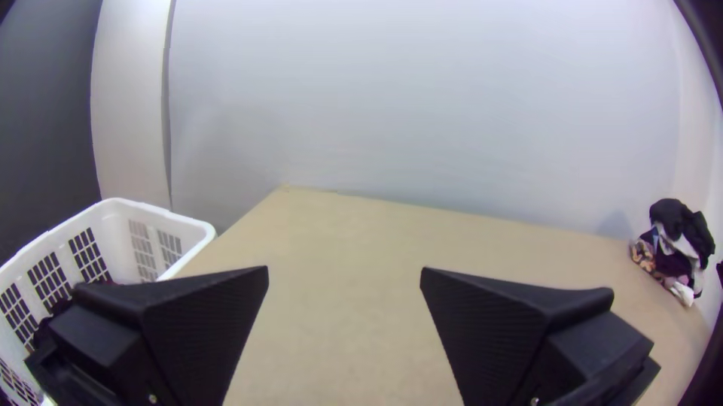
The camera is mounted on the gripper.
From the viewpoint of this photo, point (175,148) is 62.9 centimeters away.
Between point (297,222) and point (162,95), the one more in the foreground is point (297,222).
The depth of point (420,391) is 17.3 centimeters.
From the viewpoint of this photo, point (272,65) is 49.9 centimeters away.
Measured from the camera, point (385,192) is 57.5 centimeters away.
